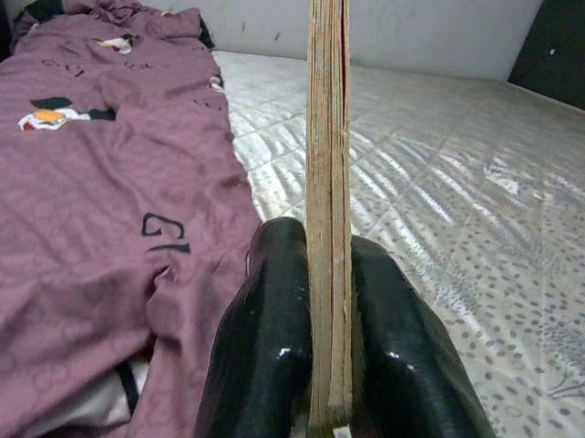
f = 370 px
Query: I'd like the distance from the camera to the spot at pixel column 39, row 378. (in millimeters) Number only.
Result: 181
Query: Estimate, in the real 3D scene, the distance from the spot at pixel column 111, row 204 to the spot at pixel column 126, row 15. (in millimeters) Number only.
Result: 934
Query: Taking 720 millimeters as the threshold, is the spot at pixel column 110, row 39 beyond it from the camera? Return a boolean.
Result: true
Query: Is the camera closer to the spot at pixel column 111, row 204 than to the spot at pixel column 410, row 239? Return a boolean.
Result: true
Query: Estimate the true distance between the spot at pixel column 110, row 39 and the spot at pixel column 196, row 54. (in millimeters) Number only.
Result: 208
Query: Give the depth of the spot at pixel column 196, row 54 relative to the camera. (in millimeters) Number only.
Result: 977
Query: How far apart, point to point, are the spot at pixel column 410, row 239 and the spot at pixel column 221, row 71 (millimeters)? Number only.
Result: 780
